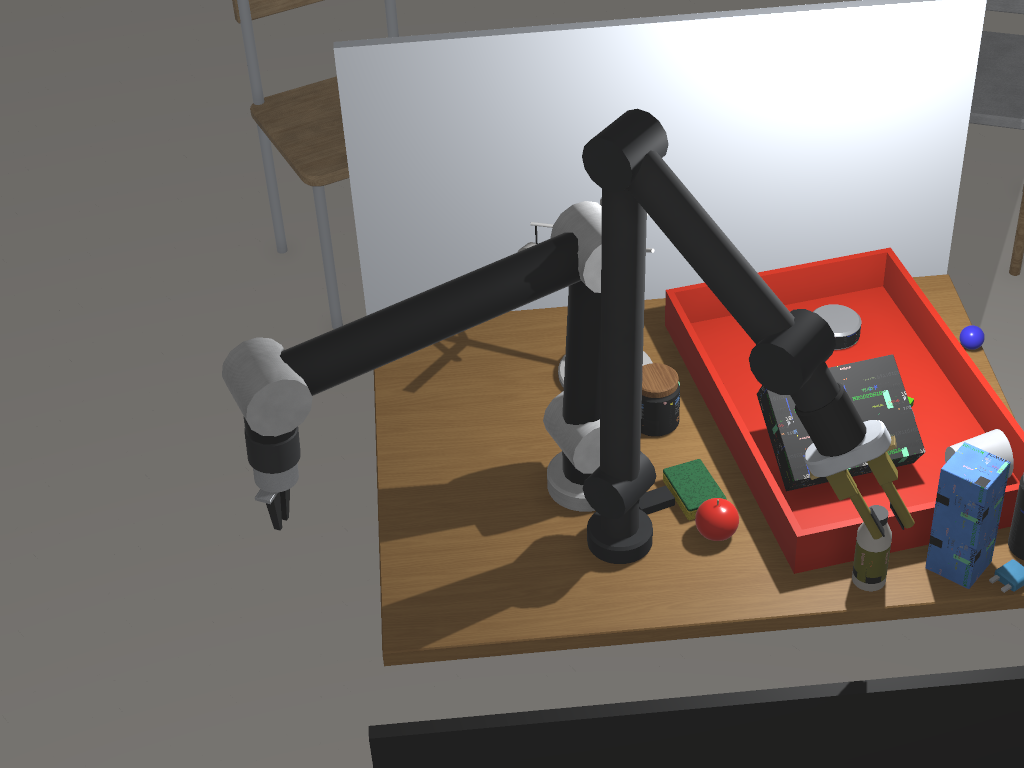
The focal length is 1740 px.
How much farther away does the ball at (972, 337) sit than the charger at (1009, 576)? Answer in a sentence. Seen from the camera, the ball at (972, 337) lies further off than the charger at (1009, 576) by about 0.38 m.
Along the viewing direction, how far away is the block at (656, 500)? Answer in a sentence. The block at (656, 500) has a depth from the camera of 2.59 m.
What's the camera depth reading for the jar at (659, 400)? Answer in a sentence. Judging by eye, the jar at (659, 400) is 2.67 m from the camera.
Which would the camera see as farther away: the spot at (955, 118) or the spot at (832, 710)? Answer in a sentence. Given the spot at (955, 118) and the spot at (832, 710), the farther one from the lens is the spot at (955, 118).
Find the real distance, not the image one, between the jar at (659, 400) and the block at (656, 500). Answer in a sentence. The Euclidean distance from the jar at (659, 400) to the block at (656, 500) measures 0.17 m.
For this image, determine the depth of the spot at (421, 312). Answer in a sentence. The spot at (421, 312) sits 2.27 m from the camera.
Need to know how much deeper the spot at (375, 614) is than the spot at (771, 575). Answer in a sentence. Measured from the camera, the spot at (375, 614) sits behind the spot at (771, 575) by 1.17 m.
